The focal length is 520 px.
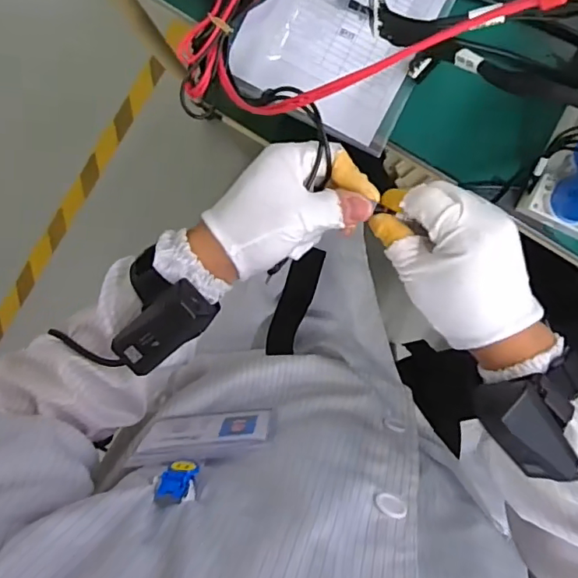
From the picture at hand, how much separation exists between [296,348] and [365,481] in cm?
20.6

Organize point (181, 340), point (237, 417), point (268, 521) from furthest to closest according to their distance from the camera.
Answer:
point (237, 417)
point (181, 340)
point (268, 521)

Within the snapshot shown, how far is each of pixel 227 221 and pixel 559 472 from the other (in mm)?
260

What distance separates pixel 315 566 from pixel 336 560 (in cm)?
1.5

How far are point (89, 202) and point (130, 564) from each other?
1135 mm

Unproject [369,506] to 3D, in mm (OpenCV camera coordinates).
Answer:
(49, 133, 318)

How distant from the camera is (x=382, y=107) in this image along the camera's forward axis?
469 millimetres

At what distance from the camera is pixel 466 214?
32.0 cm

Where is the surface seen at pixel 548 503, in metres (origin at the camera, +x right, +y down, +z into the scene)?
(0.172, 0.142, 0.346)

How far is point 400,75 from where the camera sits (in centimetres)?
45.6

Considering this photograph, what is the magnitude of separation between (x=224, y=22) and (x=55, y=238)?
952mm

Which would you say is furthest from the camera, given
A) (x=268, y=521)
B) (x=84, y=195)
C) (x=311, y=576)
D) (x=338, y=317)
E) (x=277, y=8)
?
(x=84, y=195)

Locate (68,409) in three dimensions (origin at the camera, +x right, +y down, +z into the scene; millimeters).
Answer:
(-154, 84, 363)

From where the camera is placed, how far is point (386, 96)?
464 mm

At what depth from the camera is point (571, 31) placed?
462 mm

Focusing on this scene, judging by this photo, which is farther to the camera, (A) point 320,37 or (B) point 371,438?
(A) point 320,37

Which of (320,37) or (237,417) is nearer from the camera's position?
(237,417)

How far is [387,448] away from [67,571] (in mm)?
239

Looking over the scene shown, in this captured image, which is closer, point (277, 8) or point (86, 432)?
point (86, 432)

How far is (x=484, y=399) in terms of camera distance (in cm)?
30.8

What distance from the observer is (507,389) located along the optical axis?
30.6 cm

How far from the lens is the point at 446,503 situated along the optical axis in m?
0.359

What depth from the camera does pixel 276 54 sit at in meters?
0.462
